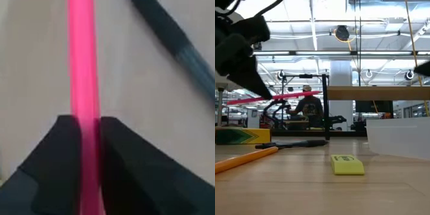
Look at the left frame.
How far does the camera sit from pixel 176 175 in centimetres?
7.6

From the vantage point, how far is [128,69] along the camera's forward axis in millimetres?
205

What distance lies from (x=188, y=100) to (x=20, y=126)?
0.259 ft

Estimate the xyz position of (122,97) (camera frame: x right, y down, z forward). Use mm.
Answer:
(6, -5, 200)

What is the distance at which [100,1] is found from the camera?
0.219 meters

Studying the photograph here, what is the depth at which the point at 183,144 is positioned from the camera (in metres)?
0.192

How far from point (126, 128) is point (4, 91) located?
117 millimetres

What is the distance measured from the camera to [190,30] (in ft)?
0.692

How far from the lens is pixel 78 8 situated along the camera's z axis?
0.111 metres

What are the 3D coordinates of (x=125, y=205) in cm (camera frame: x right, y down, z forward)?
(0.3, 1.8, 8.2)

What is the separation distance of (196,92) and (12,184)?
14.3 cm

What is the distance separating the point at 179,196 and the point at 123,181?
0.015 m

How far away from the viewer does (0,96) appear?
0.665 ft

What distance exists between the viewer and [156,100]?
0.654ft

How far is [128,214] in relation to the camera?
0.264 ft

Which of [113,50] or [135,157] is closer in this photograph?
[135,157]

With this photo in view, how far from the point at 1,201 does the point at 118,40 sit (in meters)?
0.155

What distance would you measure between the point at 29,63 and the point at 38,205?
0.152m

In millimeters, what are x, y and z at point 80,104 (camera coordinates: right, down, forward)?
(-7, -1, 107)
